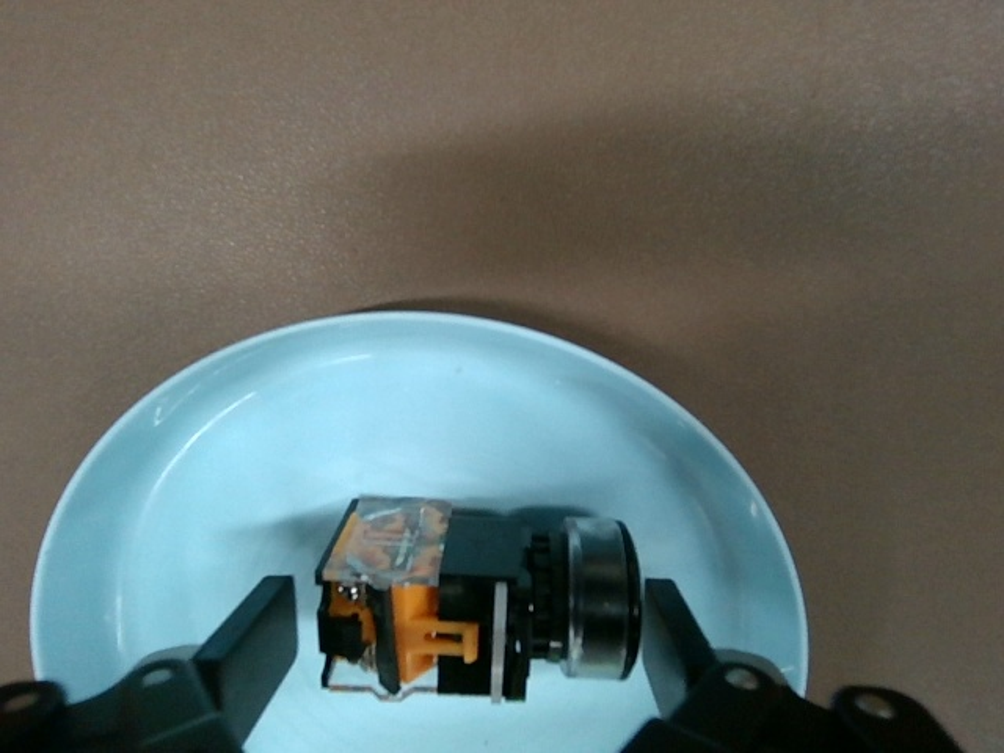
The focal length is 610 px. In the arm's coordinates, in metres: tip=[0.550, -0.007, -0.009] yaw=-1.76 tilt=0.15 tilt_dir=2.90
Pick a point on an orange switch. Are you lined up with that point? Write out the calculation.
Orange switch: pixel (472, 604)
Going straight down, the gripper lands at: (468, 613)
Gap right in the image ~ 0.004 m
Gap up in the image ~ 0.028 m
Image right, in the arm's axes = (cos(yaw), sin(yaw)) = (cos(-1.76), sin(-1.76)) = (-0.188, -0.982)
Image up, in the arm's axes = (-sin(yaw), cos(yaw)) = (0.982, -0.188)
Move = gap right * image right + gap up * image up = 0.004 * (-0.188, -0.982) + 0.028 * (0.982, -0.188) = (0.027, -0.009) m
Target = tip + move = (0.550, -0.007) + (0.027, -0.009) = (0.577, -0.016) m
Length of the move = sqrt(0.027**2 + (-0.009)**2) = 0.028 m
Lined up (within 0.02 m)? 0.028 >= 0.02, so no
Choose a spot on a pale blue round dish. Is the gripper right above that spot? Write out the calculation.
Pale blue round dish: pixel (190, 471)
Going straight down, the gripper lands at: (468, 613)
Gap right in the image ~ -0.065 m
Gap up in the image ~ 0.046 m
Image right, in the arm's axes = (cos(yaw), sin(yaw)) = (cos(-1.76), sin(-1.76)) = (-0.188, -0.982)
Image up, in the arm's axes = (-sin(yaw), cos(yaw)) = (0.982, -0.188)
Move = gap right * image right + gap up * image up = -0.065 * (-0.188, -0.982) + 0.046 * (0.982, -0.188) = (0.057, 0.055) m
Target = tip + move = (0.550, -0.007) + (0.057, 0.055) = (0.607, 0.048) m
Length of the move = sqrt(0.057**2 + 0.055**2) = 0.079 m
Lined up (within 0.02 m)? 0.079 >= 0.02, so no
